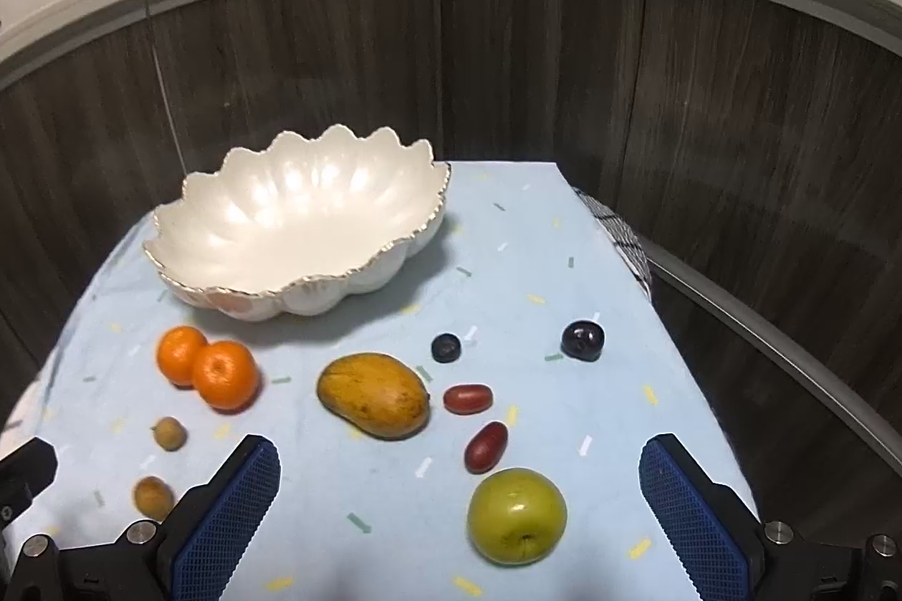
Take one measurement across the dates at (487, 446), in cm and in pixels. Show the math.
True size ≈ 3.3 cm
Endpoints: (467, 471), (505, 426)
Size in pixels = √((505 − 467)² + (471 − 426)²) = 59 px
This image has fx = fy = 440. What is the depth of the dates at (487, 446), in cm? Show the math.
Depth = focal length × true size ÷ size in pixels = 440 × 3.3 ÷ 59 = 24.6 cm
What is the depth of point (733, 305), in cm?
41.9
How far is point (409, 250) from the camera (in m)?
0.331
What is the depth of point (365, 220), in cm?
43.2
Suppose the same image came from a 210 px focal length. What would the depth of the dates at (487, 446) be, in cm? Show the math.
Depth = focal length × true size ÷ size in pixels = 210 × 3.3 ÷ 59 = 11.7 cm
